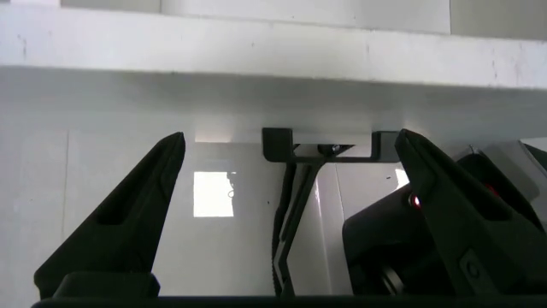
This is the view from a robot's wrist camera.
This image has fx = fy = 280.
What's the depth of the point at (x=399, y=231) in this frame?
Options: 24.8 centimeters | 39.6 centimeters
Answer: 39.6 centimeters
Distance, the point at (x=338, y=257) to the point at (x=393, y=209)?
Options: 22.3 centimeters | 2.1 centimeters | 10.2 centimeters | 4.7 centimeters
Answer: 10.2 centimeters
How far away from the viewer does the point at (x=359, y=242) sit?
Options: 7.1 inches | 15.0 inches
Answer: 15.0 inches
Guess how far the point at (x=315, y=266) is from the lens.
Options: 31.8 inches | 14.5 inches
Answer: 14.5 inches
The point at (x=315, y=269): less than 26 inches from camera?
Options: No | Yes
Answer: Yes
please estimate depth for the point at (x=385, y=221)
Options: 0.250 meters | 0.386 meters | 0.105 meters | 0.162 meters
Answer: 0.386 meters
